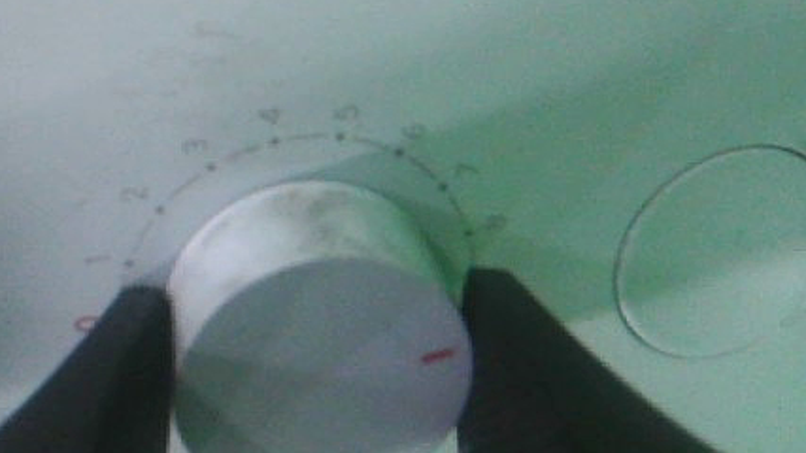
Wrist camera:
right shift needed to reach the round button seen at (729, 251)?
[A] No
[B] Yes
[B]
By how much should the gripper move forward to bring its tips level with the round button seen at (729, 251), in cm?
1.6cm.
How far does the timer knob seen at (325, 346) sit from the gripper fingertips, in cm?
1.2cm.
